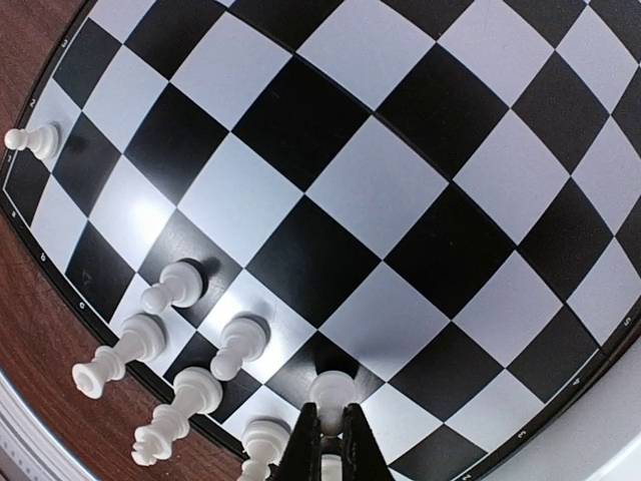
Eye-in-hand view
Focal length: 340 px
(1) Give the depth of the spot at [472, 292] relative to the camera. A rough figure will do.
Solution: 0.10 m
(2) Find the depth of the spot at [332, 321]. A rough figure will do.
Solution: 0.11 m
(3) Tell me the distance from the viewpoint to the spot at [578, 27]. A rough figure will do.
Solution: 0.08 m
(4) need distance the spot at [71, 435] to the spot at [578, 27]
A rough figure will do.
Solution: 0.35 m
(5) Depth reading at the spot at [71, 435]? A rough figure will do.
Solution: 0.16 m
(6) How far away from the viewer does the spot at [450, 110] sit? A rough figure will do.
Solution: 0.09 m
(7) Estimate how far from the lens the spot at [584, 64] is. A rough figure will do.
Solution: 0.09 m
